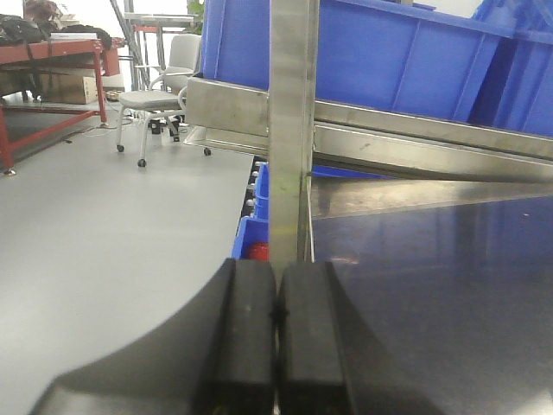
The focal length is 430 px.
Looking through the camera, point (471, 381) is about 27.0 cm away.
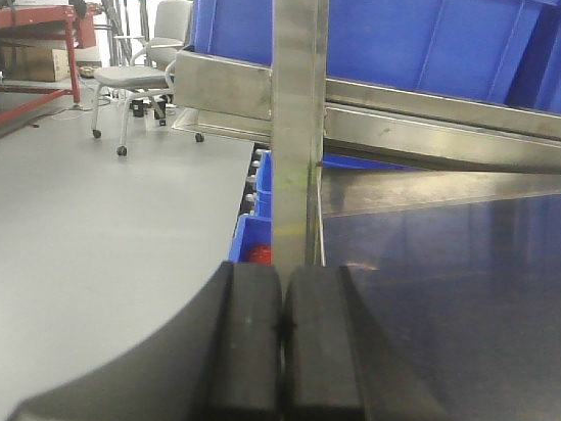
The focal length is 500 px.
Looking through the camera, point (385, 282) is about 38.2 cm away.
